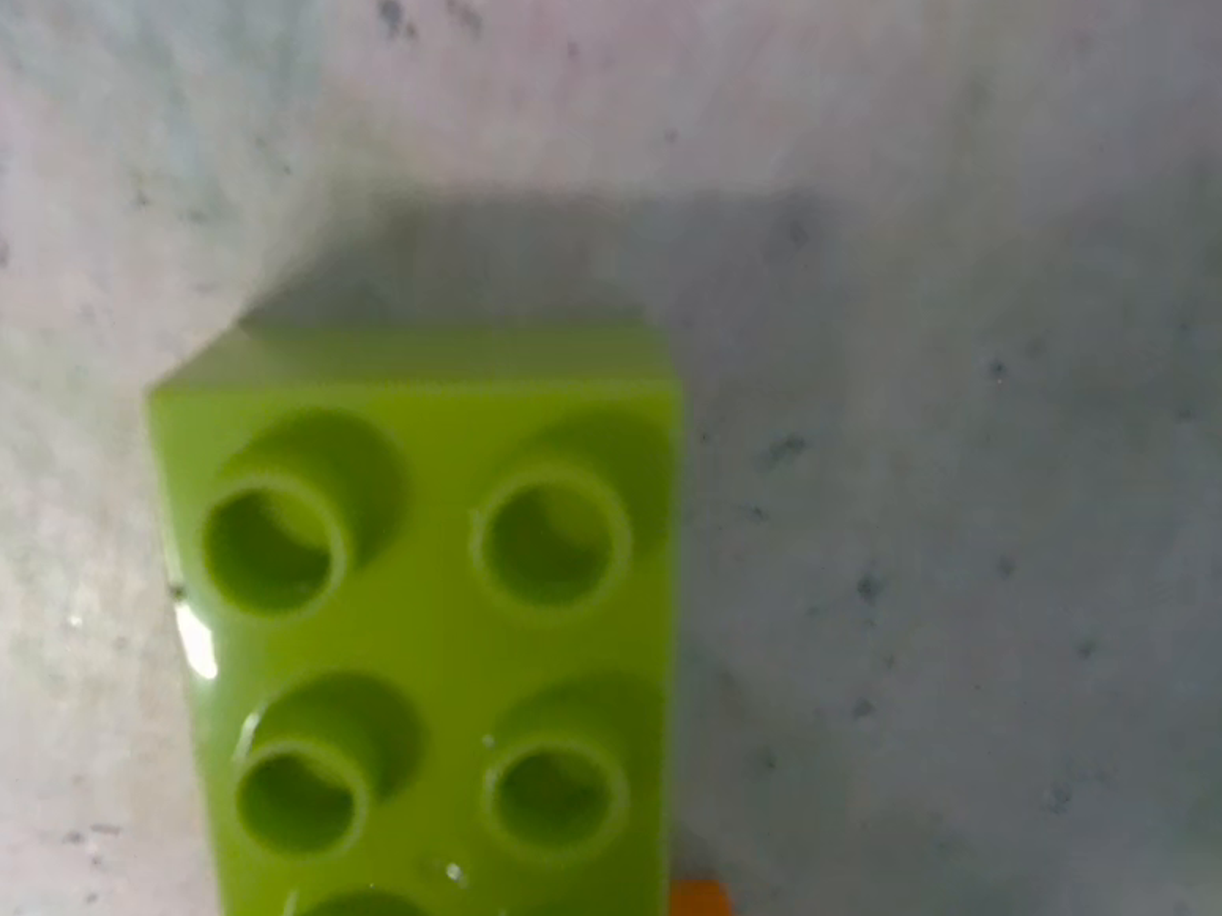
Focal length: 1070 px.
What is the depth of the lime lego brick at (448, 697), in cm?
6.8
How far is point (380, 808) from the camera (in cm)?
7.0
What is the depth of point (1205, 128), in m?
0.074
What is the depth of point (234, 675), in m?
0.067
